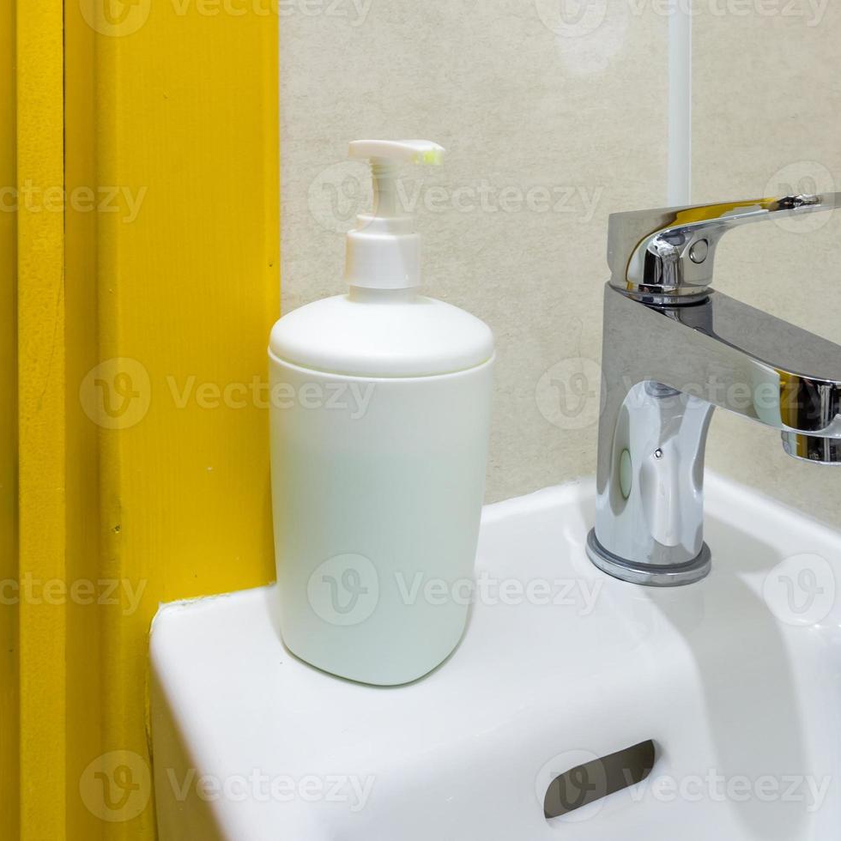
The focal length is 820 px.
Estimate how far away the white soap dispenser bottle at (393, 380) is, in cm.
36.1
